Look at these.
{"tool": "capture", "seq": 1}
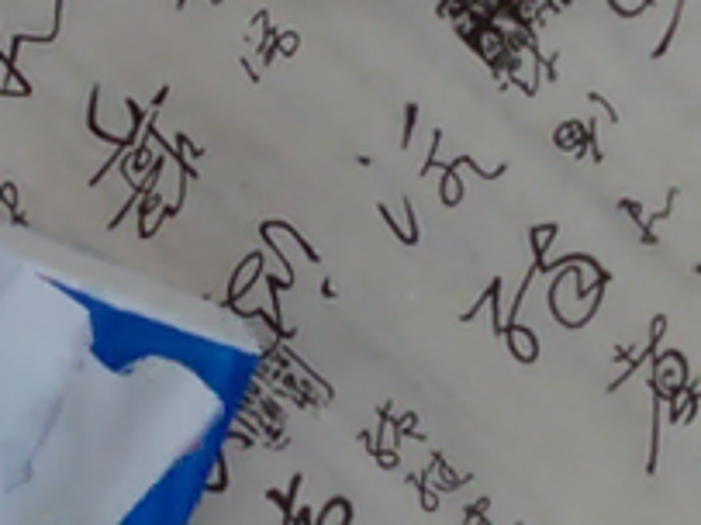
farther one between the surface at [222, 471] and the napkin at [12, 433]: the surface at [222, 471]
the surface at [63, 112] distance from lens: 18 inches
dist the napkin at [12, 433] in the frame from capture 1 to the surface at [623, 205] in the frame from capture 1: 8 inches
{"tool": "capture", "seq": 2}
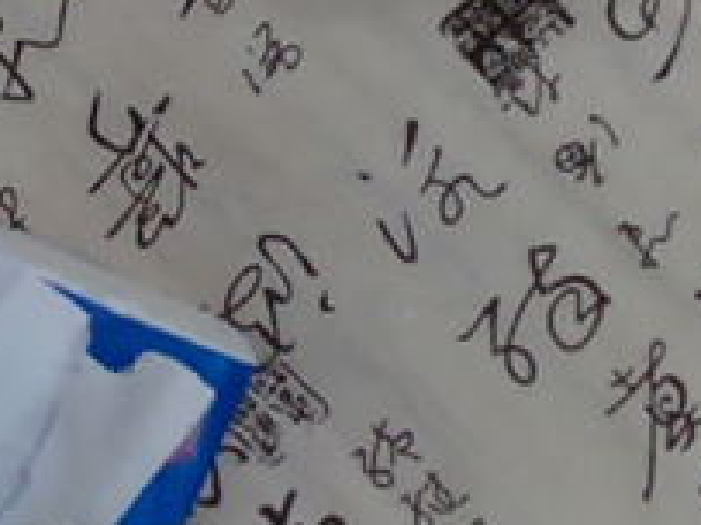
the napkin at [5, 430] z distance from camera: 16 inches
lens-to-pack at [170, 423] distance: 17 inches
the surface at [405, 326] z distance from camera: 19 inches
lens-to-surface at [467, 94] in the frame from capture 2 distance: 19 inches
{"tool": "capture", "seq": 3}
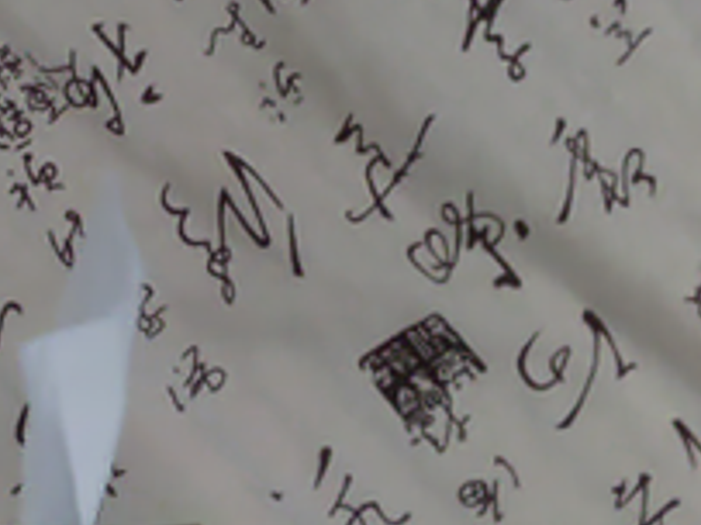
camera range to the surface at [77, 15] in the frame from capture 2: 18 inches
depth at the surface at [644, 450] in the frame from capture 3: 21 inches
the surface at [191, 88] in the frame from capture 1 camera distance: 18 inches
